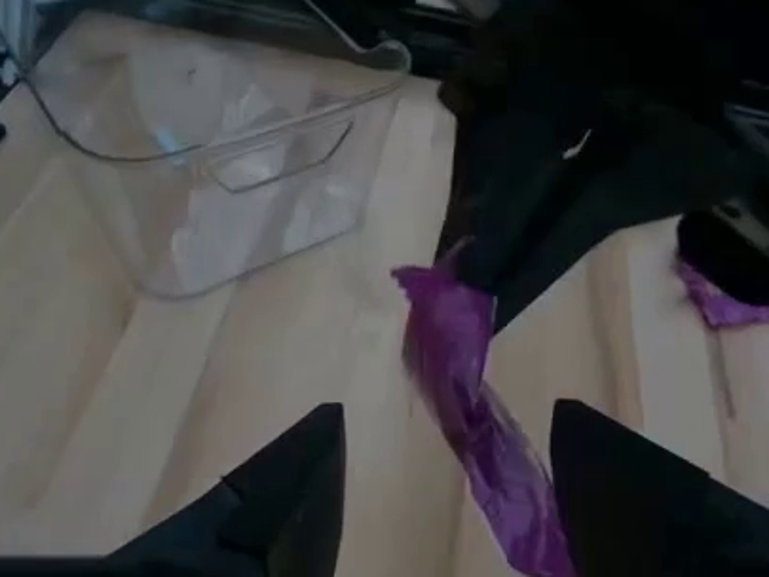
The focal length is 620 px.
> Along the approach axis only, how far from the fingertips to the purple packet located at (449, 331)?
Around 3.4 centimeters.
